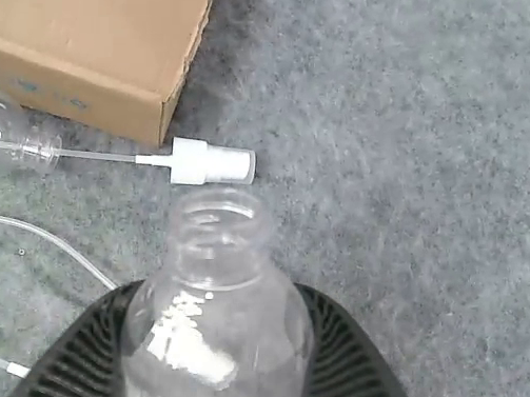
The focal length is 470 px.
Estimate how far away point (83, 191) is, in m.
0.241
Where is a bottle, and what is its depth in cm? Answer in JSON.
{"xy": [217, 334], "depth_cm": 10.9}
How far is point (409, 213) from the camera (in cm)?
27.0
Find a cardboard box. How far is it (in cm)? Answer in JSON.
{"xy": [91, 45], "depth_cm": 26.0}
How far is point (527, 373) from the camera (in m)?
0.261
